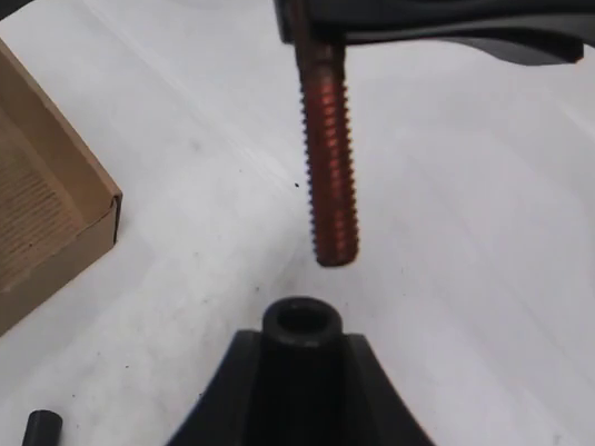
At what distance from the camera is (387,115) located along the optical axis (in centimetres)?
46.3

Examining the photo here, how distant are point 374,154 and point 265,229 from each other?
0.405 ft

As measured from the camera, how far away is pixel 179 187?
1.170ft

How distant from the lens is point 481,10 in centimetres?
7.4

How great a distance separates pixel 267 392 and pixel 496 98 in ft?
1.59

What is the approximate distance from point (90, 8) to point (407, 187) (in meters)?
0.28

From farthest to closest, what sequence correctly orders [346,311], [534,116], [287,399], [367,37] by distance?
[534,116], [346,311], [287,399], [367,37]

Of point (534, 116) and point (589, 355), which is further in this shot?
point (534, 116)

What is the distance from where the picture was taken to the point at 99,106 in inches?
14.78

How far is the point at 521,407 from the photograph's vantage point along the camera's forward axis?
1.097 ft

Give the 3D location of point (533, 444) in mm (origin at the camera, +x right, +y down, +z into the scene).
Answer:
(135, 127, 322)

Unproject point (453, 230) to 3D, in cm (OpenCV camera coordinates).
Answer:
(11.5, 0.6, 40.6)

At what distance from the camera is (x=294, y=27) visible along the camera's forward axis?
0.08 metres

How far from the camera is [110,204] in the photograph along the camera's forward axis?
284 millimetres

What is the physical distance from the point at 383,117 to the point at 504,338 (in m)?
0.20

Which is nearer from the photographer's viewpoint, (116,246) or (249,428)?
(249,428)

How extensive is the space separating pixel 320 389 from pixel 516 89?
51.3cm

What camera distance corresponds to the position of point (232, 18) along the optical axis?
46.7 centimetres

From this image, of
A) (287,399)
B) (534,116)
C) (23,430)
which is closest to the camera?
(287,399)

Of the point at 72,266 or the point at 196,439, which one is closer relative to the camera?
the point at 196,439

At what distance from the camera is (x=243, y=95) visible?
16.58 inches

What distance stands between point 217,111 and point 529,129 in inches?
11.49

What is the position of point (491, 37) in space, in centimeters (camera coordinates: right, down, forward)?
(3.3, -3.1, 9.3)
